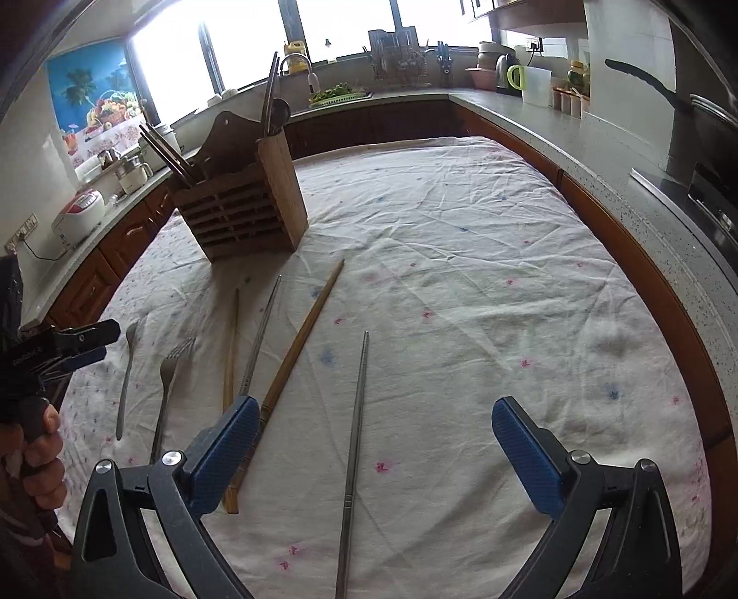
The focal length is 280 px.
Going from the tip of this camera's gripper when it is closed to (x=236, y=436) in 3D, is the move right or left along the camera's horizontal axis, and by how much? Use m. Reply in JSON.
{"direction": "left", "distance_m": 0.050}

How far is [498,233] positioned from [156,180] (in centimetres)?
154.3

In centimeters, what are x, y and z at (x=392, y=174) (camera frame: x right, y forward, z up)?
(2.9, 42.7, 23.3)

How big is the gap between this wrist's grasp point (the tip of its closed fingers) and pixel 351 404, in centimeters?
6.5

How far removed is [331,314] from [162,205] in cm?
143.6

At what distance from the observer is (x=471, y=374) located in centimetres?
18.6

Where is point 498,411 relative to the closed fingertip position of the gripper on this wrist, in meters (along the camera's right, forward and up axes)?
(0.048, -0.027, -0.002)

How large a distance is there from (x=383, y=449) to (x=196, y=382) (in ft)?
0.587

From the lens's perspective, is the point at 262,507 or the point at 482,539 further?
the point at 262,507

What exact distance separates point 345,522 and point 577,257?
0.311 m

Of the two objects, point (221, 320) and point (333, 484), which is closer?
point (333, 484)

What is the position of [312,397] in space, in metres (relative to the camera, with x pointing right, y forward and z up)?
(-0.045, 0.195, -0.059)

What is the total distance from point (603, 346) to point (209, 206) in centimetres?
42.3

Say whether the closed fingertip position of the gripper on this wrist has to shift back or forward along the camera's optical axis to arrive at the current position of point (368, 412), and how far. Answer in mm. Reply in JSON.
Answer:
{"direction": "forward", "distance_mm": 53}

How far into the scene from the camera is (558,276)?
22.7cm

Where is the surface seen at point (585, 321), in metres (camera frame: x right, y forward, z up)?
(0.177, 0.191, -0.004)

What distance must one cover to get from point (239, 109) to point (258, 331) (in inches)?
77.45

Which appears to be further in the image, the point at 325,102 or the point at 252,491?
the point at 325,102

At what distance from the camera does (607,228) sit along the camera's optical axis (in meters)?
0.257

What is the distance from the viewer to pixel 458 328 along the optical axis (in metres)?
0.212

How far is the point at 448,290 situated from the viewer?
241 millimetres

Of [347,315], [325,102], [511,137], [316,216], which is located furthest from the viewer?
[325,102]

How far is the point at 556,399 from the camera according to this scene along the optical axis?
159 mm

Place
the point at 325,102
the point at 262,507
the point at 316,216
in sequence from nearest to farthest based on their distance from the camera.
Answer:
the point at 262,507, the point at 316,216, the point at 325,102

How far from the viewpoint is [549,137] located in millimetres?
377

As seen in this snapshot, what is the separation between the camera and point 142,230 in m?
0.950

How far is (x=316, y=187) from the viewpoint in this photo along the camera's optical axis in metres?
0.441
